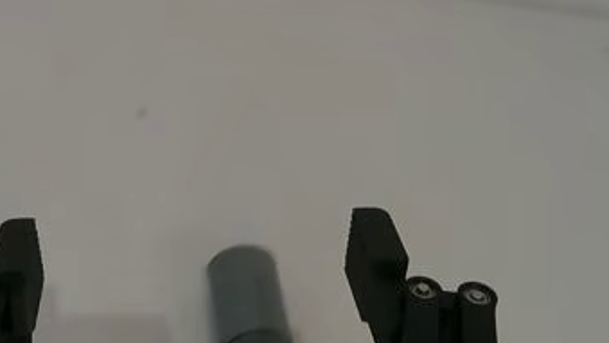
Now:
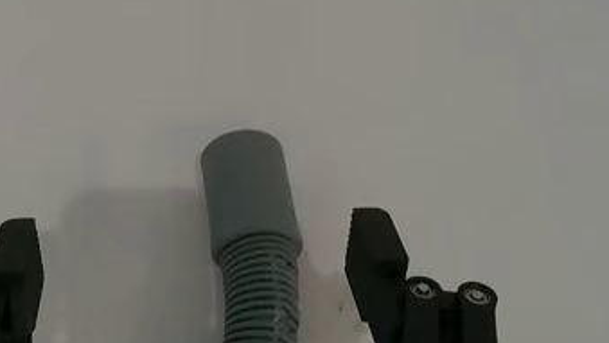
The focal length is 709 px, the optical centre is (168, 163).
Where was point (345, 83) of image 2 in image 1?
[324, 221]
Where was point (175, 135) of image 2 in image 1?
[177, 260]
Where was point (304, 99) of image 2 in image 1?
[288, 234]
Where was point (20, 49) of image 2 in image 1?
[45, 180]
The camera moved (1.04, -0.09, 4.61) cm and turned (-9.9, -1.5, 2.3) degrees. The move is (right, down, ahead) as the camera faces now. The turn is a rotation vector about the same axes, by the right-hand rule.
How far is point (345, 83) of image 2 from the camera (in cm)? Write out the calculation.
In image 1: (324, 221)
Lens distortion: small
With the camera's turn undone = (324, 221) rotated by (9.9, 1.5, -2.3) degrees = (344, 91)
Parallax in y = 91 − 83 = 8 px, too small to triangulate
Estimated depth ≈ 27.8 cm
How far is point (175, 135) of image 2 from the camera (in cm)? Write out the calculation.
In image 1: (177, 260)
Lens distortion: small
With the camera's turn undone = (177, 260) rotated by (9.9, 1.5, -2.3) degrees = (197, 136)
Parallax in x = 197 − 175 = 22 px
Pixels from centre = 197 − 168 = 29 px
Depth = (focal length × move right − pixels from centre × move ahead) ÷ parallax = (709 × 1.04 − 29 × 4.61) ÷ 22 = (737.36 − 133.69) ÷ 22 = 603.67 ÷ 22 = 27.4 cm
